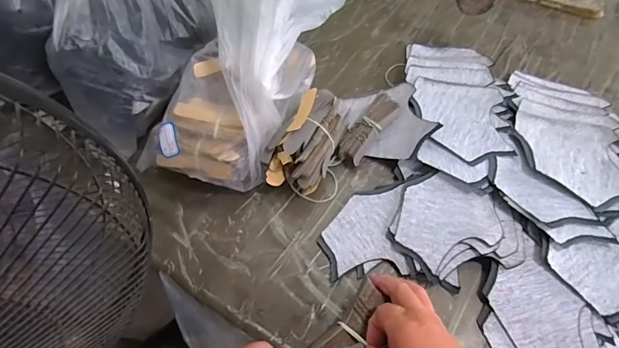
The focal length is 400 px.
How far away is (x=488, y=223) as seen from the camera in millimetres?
425

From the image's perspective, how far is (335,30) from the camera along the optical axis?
0.623 m

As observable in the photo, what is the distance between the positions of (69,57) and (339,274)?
0.360 m

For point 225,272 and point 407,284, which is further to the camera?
point 225,272

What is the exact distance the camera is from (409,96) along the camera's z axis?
0.502 m

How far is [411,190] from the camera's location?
453mm

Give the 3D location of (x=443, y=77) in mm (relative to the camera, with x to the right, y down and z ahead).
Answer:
(171, -124, 516)

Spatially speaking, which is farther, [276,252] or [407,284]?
[276,252]

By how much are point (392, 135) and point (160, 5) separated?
306 mm

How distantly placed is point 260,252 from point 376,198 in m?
0.145

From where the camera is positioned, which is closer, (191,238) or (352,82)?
(191,238)

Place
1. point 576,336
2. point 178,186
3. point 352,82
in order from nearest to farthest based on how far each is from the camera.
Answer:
1. point 576,336
2. point 178,186
3. point 352,82

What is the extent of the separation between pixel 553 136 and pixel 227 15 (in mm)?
379

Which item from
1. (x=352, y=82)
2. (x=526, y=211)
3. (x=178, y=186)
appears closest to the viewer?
(x=526, y=211)

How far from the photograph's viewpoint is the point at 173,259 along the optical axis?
43.4 cm

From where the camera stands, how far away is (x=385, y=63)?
0.584 meters

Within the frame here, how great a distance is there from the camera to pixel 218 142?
0.439m

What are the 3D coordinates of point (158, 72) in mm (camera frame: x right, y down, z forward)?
(-169, -113, 449)

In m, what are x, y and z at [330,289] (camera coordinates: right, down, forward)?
(0.021, 0.118, 0.412)

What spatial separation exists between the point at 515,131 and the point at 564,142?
0.051m

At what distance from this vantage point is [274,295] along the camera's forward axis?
0.413 m

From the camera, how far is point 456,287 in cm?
40.9

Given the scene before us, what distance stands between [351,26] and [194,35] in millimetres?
260
